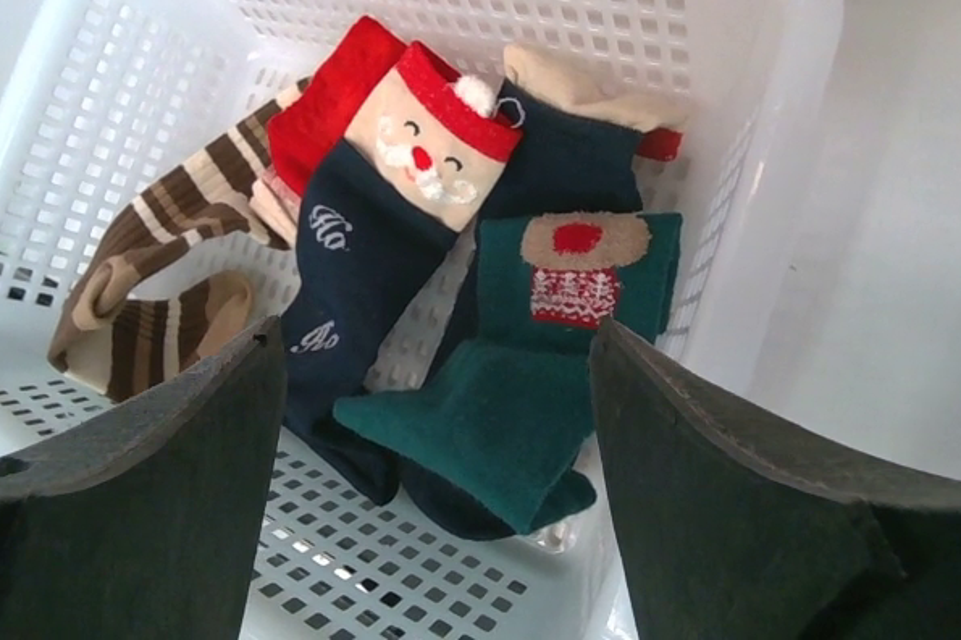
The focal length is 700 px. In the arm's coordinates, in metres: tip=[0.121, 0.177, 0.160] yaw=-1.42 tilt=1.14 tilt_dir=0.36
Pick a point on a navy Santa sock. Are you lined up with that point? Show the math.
Navy Santa sock: pixel (375, 252)
Where the gripper would land if lowered straight down: (567, 357)
Offset right in the image: about -0.085 m
Offset up in the image: about 0.046 m
Image right, in the arm's axes = (cos(yaw), sin(yaw)) = (cos(-1.42), sin(-1.42)) = (0.150, -0.989)
Image up, in the arm's axes = (-sin(yaw), cos(yaw)) = (0.989, 0.150)
Move = offset right * image right + offset up * image up = -0.085 * (0.150, -0.989) + 0.046 * (0.989, 0.150) = (0.033, 0.091) m
Goal = tip + move = (0.121, 0.177) + (0.033, 0.091) = (0.154, 0.268) m
Distance to move = sqrt(0.033^2 + 0.091^2) = 0.097 m
Lined up (within 0.02 m)? 0.097 >= 0.02, so no
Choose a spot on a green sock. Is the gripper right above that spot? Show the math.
Green sock: pixel (530, 398)
Where the gripper would land if lowered straight down: (567, 357)
Offset right in the image: about -0.011 m
Offset up in the image: about -0.014 m
Image right, in the arm's axes = (cos(yaw), sin(yaw)) = (cos(-1.42), sin(-1.42)) = (0.150, -0.989)
Image up, in the arm's axes = (-sin(yaw), cos(yaw)) = (0.989, 0.150)
Move = offset right * image right + offset up * image up = -0.011 * (0.150, -0.989) + (-0.014) * (0.989, 0.150) = (-0.015, 0.009) m
Goal = tip + move = (0.121, 0.177) + (-0.015, 0.009) = (0.106, 0.186) m
Distance to move = sqrt((-0.015)^2 + 0.009^2) = 0.017 m
Lined up (within 0.02 m)? 0.017 < 0.02, so yes
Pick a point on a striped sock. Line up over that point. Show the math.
Striped sock: pixel (136, 343)
Where the gripper would land if lowered straight down: (567, 357)
Offset right in the image: about -0.234 m
Offset up in the image: about 0.013 m
Image right, in the arm's axes = (cos(yaw), sin(yaw)) = (cos(-1.42), sin(-1.42)) = (0.150, -0.989)
Image up, in the arm's axes = (-sin(yaw), cos(yaw)) = (0.989, 0.150)
Move = offset right * image right + offset up * image up = -0.234 * (0.150, -0.989) + 0.013 * (0.989, 0.150) = (-0.022, 0.233) m
Goal = tip + move = (0.121, 0.177) + (-0.022, 0.233) = (0.099, 0.410) m
Distance to move = sqrt((-0.022)^2 + 0.233^2) = 0.234 m
Already lined up (within 0.02 m)? 0.234 >= 0.02, so no
